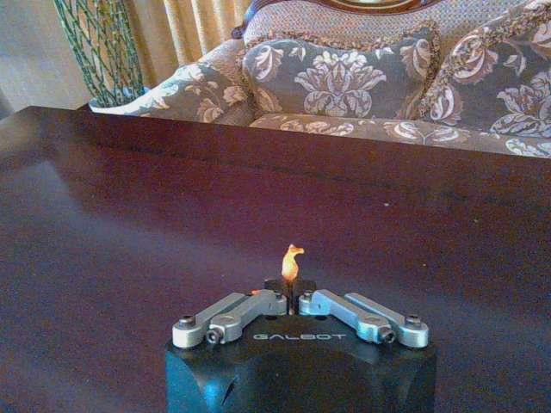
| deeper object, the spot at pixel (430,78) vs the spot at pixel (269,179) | the spot at pixel (430,78) |
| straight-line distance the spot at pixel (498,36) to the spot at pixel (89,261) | 1204 mm |
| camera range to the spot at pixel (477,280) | 212 mm |
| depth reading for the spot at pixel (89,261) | 263 mm |
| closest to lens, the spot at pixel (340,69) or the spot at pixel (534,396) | the spot at pixel (534,396) |
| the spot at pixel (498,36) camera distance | 975 mm |
